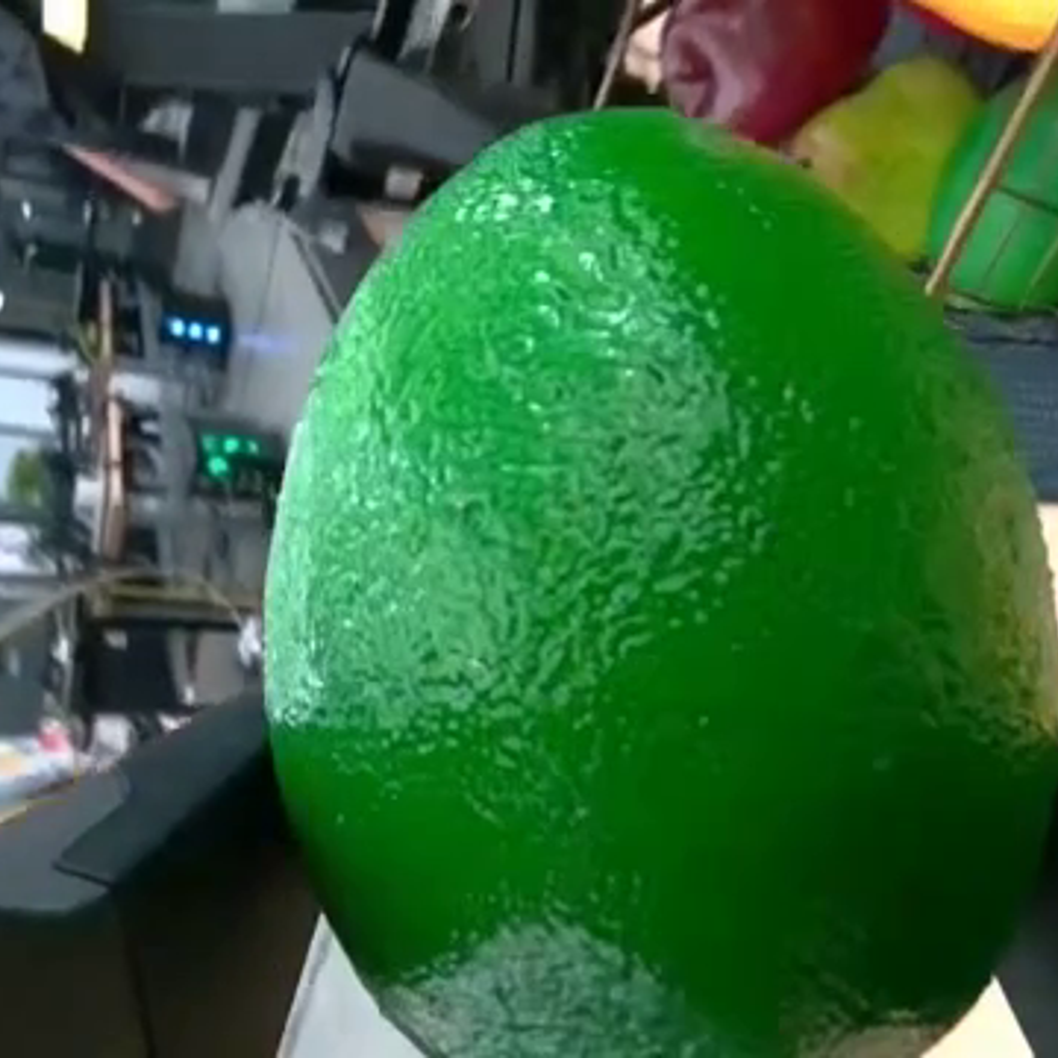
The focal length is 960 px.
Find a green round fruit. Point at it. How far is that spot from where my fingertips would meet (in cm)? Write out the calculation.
Where the fingertips would meet: at (639, 704), depth: about 11.0 cm
Green round fruit: at (671, 715), depth: about 6.2 cm
Forward = object depth - fingertip depth = 6.2 - 11.0 = -4.8 cm
Right of the fingertips: about -0.2 cm
Down from the fingertips: about -0.8 cm
Total distance = sqrt(forward^2 + right^2 + down^2) = sqrt((-4.8)^2 + (-0.2)^2 + (-0.8)^2) = 4.9 cm
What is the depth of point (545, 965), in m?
0.068
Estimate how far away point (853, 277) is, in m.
0.068
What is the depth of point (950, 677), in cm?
6.5
